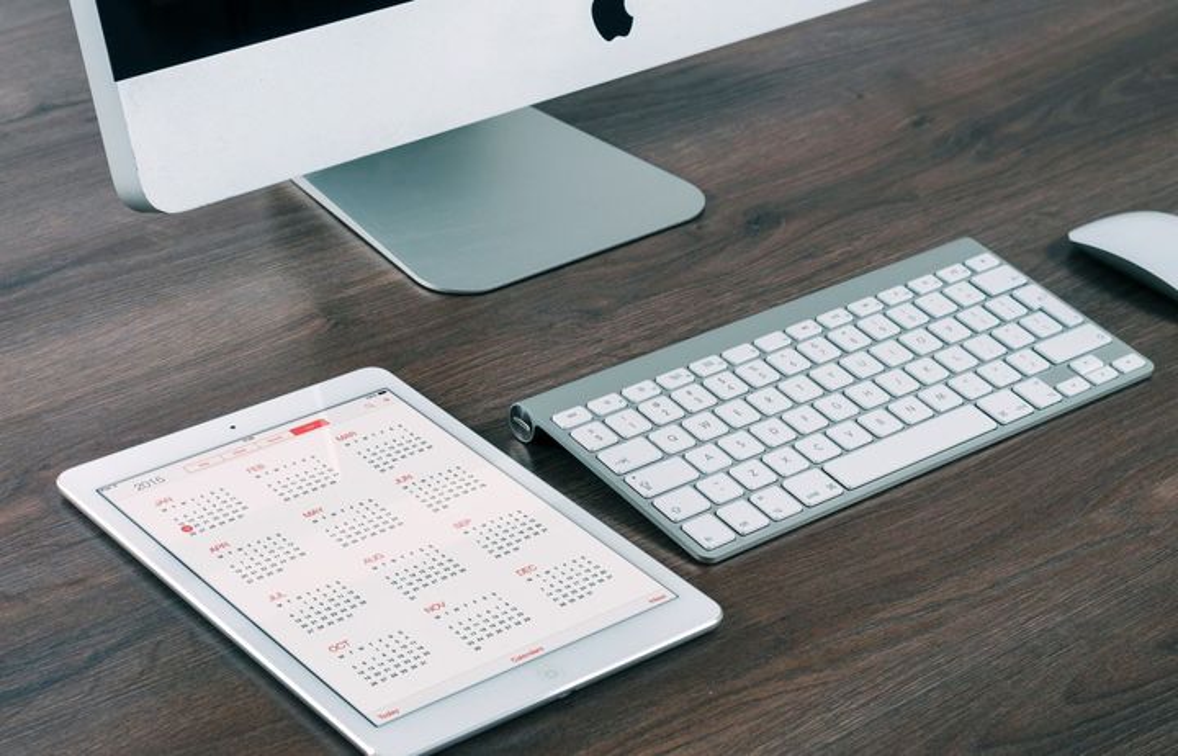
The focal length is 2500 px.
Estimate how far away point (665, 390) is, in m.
1.185
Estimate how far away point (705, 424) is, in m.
1.157
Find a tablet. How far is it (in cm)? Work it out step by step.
Pixel: (386, 560)
Endpoints: (67, 472), (715, 624)
Apparent span = sqrt((715 - 67)^2 + (624 - 472)^2) = 666 px
Physical span: about 28.8 cm
Depth = focal length * physical span / apparent span = 2500 * 28.8 / 666 = 108.1 cm
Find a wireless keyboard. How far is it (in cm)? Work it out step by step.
Pixel: (830, 396)
Endpoints: (526, 441), (1100, 328)
Apparent span = sqrt((1100 - 526)^2 + (441 - 328)^2) = 585 px
Physical span: about 27.7 cm
Depth = focal length * physical span / apparent span = 2500 * 27.7 / 585 = 118.4 cm
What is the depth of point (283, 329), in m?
1.265
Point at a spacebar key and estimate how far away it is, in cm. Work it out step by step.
Pixel: (910, 447)
Endpoints: (831, 477), (989, 416)
Apparent span = sqrt((989 - 831)^2 + (477 - 416)^2) = 169 px
Physical span: about 7.8 cm
Depth = focal length * physical span / apparent span = 2500 * 7.8 / 169 = 115.4 cm
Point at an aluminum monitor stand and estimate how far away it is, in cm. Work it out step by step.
Pixel: (499, 200)
Endpoints: (313, 197), (702, 193)
Apparent span = sqrt((702 - 313)^2 + (197 - 193)^2) = 389 px
Physical span: about 21.3 cm
Depth = focal length * physical span / apparent span = 2500 * 21.3 / 389 = 136.9 cm
